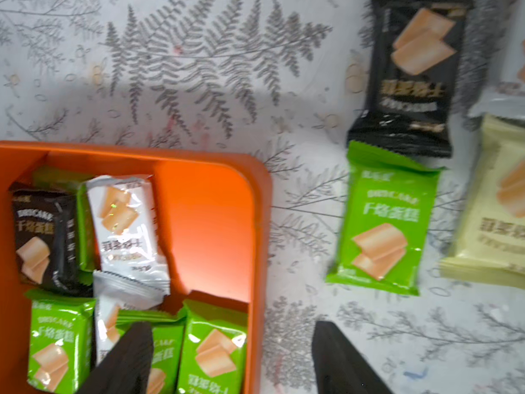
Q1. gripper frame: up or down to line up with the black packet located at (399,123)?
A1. Shift up.

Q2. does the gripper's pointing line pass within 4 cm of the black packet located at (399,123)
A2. No

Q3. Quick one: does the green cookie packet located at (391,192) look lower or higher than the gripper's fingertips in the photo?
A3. In the photo, the green cookie packet located at (391,192) appears higher than the gripper's fingertips.

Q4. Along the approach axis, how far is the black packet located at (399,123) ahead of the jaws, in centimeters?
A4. 9.1 cm ahead.

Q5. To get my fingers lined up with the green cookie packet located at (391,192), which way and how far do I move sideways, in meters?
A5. Should be 0.089 m to the right.

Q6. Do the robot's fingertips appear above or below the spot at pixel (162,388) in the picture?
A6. In the picture, the robot's fingertips are above the spot at pixel (162,388).

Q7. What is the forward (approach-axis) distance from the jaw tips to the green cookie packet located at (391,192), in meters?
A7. Estimated 0.080 m.

